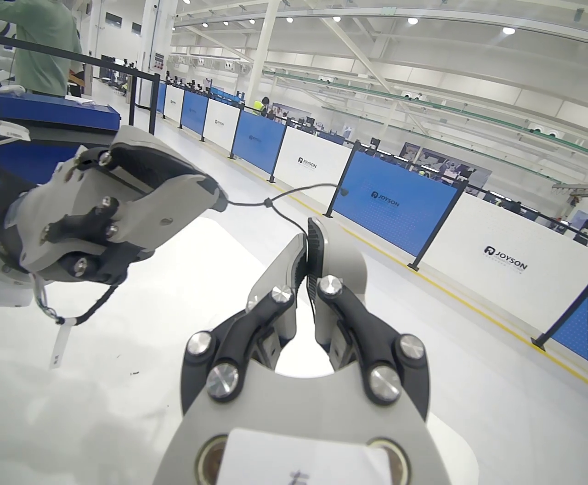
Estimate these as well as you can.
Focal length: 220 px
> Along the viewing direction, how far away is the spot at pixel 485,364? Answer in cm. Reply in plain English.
I'd say 171 cm.
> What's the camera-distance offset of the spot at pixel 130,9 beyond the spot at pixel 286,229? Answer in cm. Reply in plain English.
Just about 153 cm.
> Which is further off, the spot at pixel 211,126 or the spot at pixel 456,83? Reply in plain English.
The spot at pixel 211,126 lies farther out.
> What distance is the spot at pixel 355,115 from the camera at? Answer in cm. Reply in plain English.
517 cm or so.
